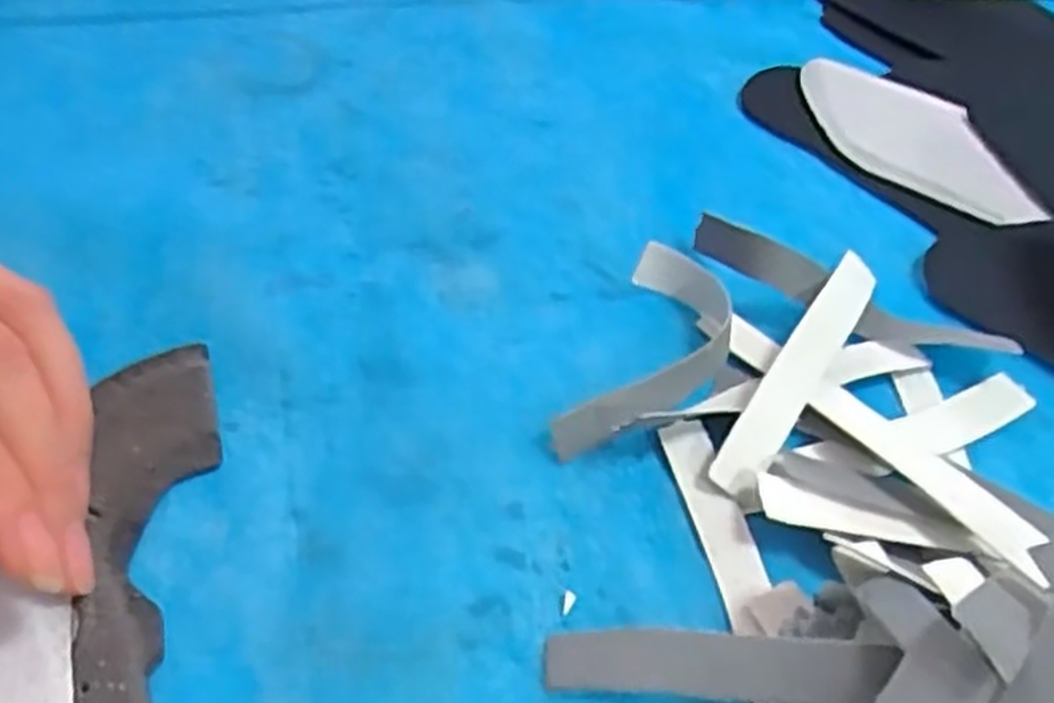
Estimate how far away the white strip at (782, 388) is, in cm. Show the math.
Endpoints: (864, 263), (723, 490)
Physical span ≈ 7.2 cm
Span in the image = √((864 - 723)² + (490 - 263)²) = 267 px
Focal length ≈ 920 px
Depth = focal length · physical span / span in the image = 920 · 7.2 / 267 = 24.8 cm
